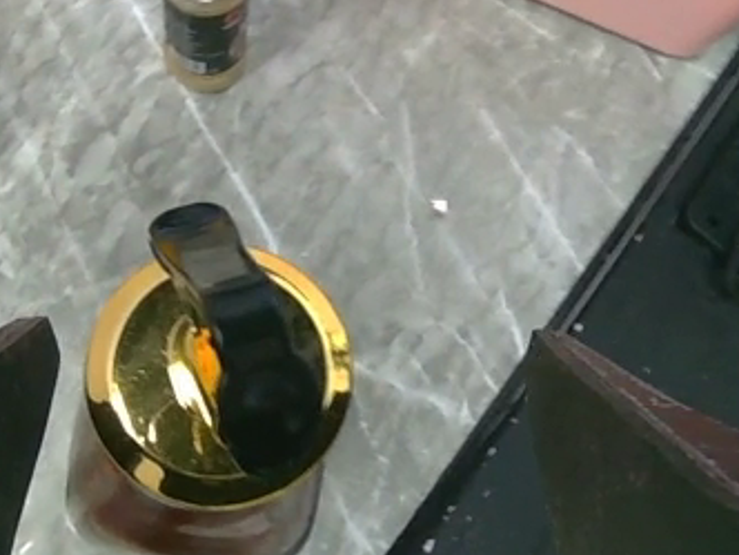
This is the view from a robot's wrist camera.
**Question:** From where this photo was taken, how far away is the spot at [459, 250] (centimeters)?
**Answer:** It's 41.1 cm away.

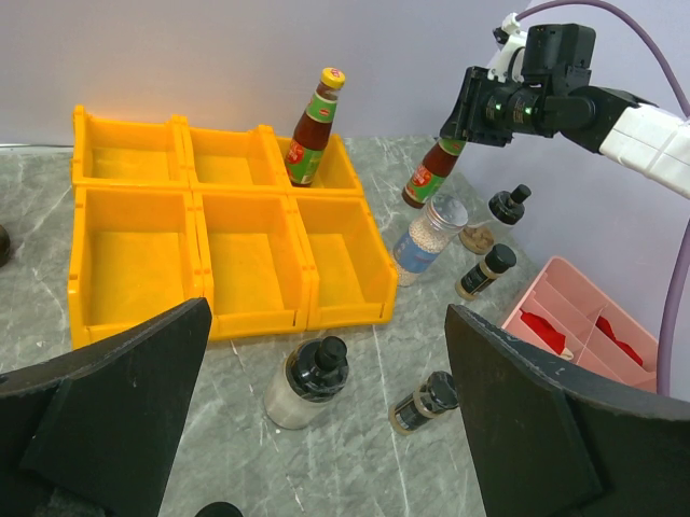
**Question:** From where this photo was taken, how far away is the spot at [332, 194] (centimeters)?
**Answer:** It's 59.0 cm away.

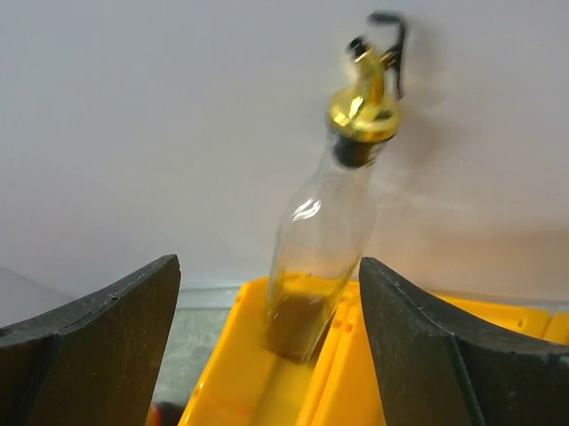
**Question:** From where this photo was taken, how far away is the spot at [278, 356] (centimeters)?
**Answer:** It's 39.0 cm away.

